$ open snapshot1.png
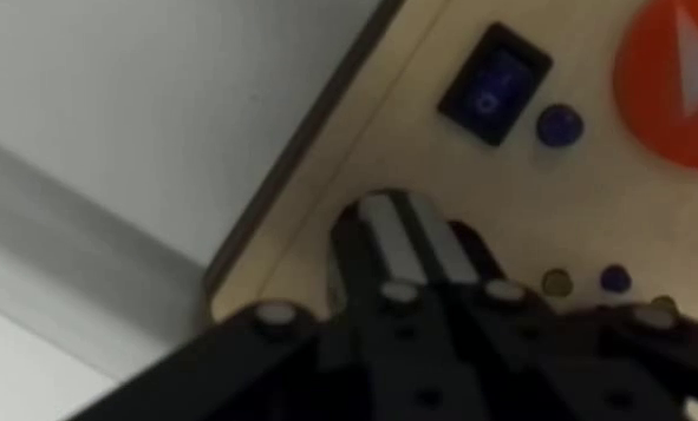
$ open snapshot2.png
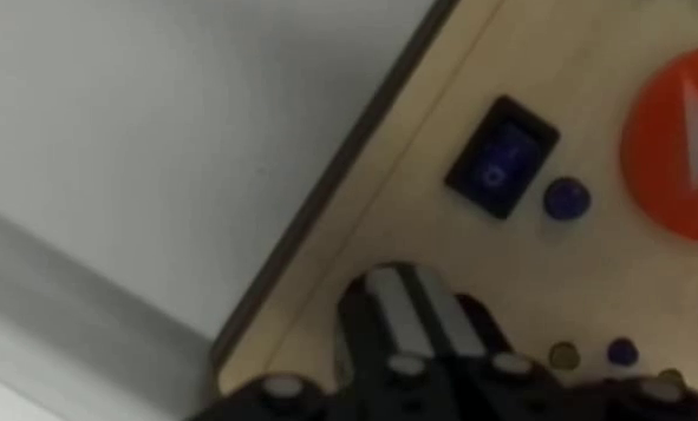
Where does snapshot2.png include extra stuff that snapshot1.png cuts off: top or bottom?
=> top
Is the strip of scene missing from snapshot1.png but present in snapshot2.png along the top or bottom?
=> top
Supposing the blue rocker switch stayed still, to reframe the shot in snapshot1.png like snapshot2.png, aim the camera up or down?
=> up
